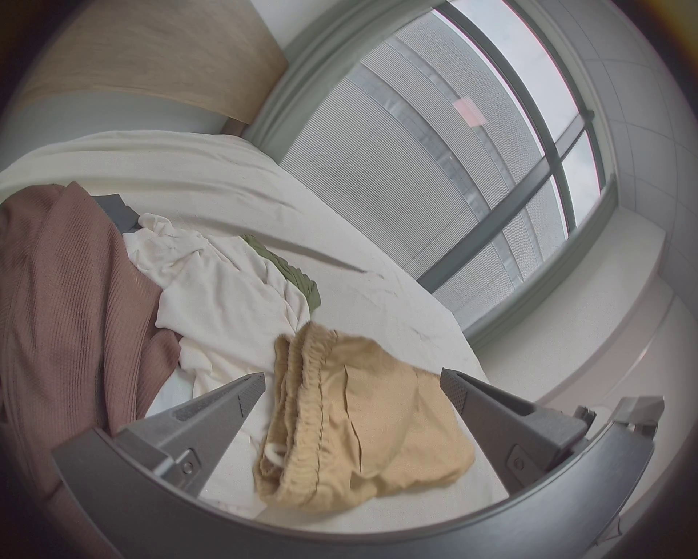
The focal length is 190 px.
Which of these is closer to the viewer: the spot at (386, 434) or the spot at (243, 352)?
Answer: the spot at (243, 352)
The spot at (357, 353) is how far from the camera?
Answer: 22.5 cm
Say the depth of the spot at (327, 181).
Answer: 105.8 cm
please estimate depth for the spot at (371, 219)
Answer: 119.7 cm
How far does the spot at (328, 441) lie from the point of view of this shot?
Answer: 12.6 cm
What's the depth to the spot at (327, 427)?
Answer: 13.7 cm
